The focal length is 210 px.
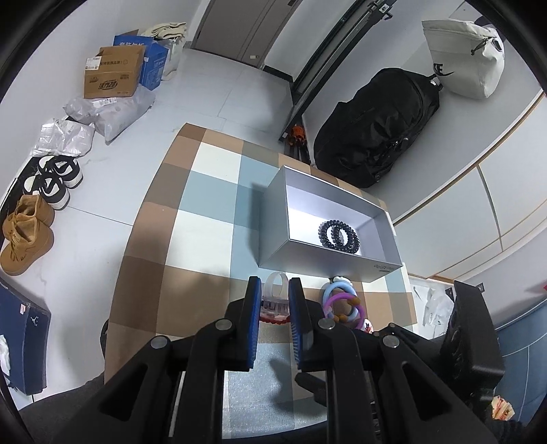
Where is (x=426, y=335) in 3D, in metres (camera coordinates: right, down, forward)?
(0.998, 0.669, 0.982)

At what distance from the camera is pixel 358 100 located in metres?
0.503

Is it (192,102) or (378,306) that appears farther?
(192,102)

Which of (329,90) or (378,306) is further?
(329,90)

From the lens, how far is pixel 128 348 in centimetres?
12.2

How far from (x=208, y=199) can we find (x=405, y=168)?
1.811ft

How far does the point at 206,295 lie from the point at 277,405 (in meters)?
0.128

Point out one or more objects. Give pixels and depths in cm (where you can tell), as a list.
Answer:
- checkered tablecloth (202, 212): 22.1 cm
- black backpack (379, 126): 44.0 cm
- open silver box (373, 270): 24.3 cm
- white bag (468, 58)

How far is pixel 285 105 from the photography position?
1528mm

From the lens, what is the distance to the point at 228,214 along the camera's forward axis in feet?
0.776

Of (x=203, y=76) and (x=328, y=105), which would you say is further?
(x=203, y=76)

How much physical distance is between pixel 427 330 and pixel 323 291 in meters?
1.366

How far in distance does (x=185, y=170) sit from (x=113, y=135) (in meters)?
0.754

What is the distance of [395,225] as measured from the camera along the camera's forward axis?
1.790 feet

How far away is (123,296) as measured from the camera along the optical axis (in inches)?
5.55

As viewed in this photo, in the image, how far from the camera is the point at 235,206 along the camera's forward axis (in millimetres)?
247

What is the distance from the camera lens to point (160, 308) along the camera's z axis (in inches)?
6.03

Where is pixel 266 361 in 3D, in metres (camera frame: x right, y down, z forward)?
(-0.006, 0.120, 0.172)
